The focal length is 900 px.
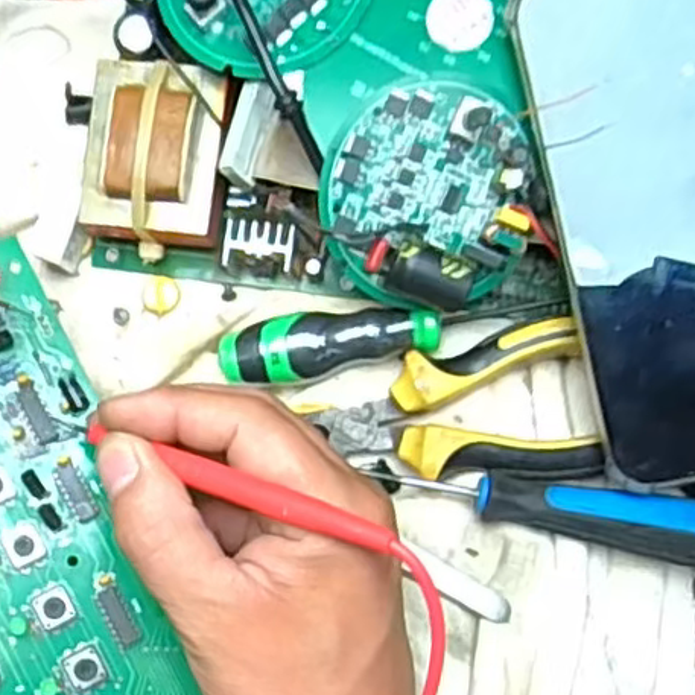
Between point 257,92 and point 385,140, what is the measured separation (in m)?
0.046

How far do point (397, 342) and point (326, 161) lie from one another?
65 mm

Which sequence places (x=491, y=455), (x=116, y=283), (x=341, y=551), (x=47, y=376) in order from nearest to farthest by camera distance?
(x=341, y=551)
(x=47, y=376)
(x=491, y=455)
(x=116, y=283)

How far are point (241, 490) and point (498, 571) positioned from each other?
0.364 ft

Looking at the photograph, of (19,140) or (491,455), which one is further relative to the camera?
(19,140)

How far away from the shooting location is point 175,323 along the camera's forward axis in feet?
1.130

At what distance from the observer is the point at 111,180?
0.318m

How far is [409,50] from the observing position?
12.53 inches

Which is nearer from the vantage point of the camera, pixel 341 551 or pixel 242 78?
pixel 341 551

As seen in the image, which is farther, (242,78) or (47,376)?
(242,78)

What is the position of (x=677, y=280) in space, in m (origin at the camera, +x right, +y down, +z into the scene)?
(0.098, -0.018, 0.296)

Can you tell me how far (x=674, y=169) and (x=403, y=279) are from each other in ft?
0.276

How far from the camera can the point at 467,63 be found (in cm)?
31.7

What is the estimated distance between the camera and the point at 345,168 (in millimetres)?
308

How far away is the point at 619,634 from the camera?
315 millimetres

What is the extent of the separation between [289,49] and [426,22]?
0.147ft

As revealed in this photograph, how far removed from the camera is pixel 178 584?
241mm

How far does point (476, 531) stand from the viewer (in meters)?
0.318

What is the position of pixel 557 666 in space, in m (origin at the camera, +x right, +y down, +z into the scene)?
(0.070, 0.107, 0.299)

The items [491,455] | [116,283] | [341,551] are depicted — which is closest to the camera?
[341,551]

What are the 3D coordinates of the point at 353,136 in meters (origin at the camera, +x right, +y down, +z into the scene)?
(0.000, -0.065, 0.307)

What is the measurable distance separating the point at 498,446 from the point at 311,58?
14.2 centimetres

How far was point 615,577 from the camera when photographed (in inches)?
12.60
